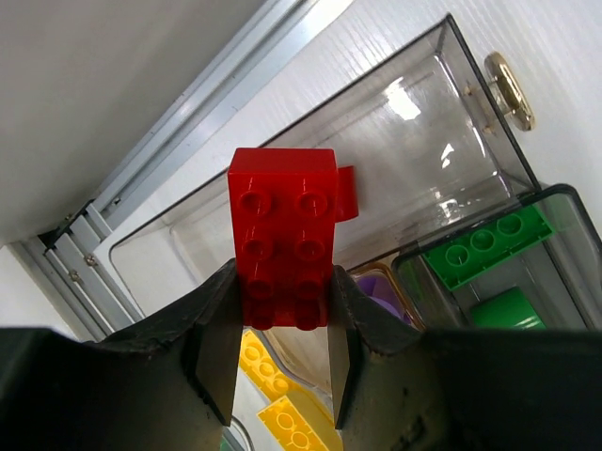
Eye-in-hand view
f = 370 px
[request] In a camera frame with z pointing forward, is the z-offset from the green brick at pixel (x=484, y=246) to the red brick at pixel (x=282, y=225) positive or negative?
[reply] Negative.
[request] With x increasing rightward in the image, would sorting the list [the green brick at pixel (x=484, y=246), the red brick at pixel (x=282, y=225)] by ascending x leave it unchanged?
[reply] No.
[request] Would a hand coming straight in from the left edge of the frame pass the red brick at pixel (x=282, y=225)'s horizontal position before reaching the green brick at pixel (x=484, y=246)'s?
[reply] Yes.
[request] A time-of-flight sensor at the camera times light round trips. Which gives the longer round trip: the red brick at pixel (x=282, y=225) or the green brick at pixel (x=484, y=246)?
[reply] The green brick.
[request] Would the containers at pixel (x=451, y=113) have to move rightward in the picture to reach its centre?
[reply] No.
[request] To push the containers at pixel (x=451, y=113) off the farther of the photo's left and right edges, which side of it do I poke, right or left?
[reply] Right.
